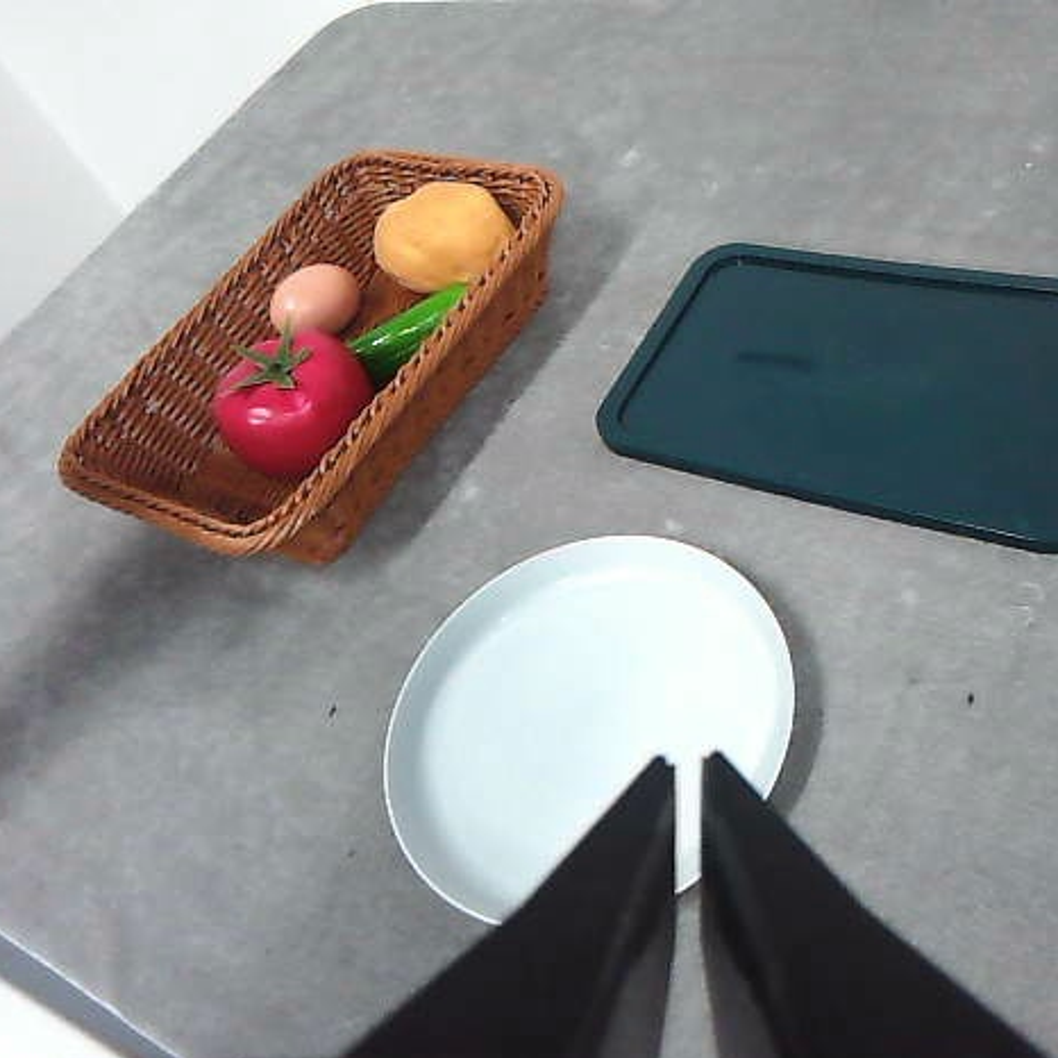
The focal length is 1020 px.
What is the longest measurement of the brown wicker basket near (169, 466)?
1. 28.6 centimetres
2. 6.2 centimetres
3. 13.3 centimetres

1

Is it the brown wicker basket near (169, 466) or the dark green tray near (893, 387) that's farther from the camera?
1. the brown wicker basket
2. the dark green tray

1

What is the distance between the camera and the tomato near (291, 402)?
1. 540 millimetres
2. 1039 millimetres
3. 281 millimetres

1

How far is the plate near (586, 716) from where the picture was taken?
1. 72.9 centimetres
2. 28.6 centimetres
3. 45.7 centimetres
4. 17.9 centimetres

3

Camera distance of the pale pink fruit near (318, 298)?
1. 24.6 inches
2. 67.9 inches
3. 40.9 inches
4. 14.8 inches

1

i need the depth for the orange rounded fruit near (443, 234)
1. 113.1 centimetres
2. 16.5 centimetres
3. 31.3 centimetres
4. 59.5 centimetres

4

